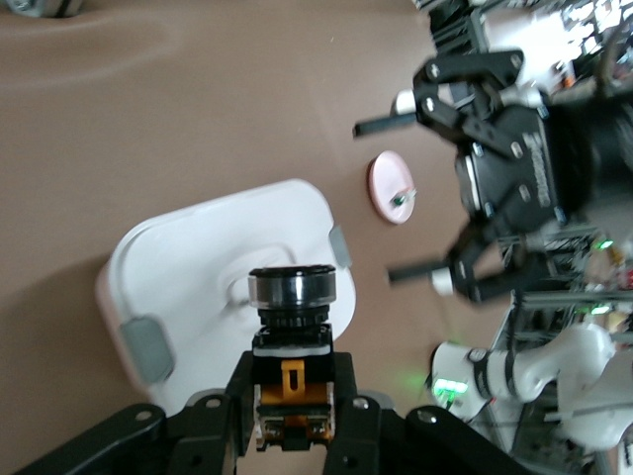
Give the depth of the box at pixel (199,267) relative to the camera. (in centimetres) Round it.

42 centimetres

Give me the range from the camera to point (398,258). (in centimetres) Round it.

99 centimetres

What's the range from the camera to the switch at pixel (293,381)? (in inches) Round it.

6 inches

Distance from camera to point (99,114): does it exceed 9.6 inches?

yes

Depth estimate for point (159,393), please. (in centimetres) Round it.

37 centimetres

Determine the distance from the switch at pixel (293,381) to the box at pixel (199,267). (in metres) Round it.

0.30 metres

